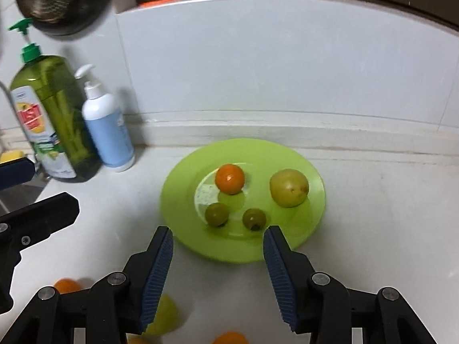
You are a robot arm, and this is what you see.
Scanning the photo from top to bottom, do you reach the yellow-green pear before the green apple?
=> yes
Which of the two gets the smaller horizontal pixel coordinate, the yellow-green pear or the green apple?
=> the green apple
If this camera image were flipped horizontally once, which side of the yellow-green pear would the green apple be on: right or left?
=> right
Where would you grab the lime green plate at (310, 222), its left or right side, to pull it in toward the middle of the image?
=> left
Which is nearer to bumping into the top border of the picture: the yellow-green pear or the green apple?
=> the yellow-green pear
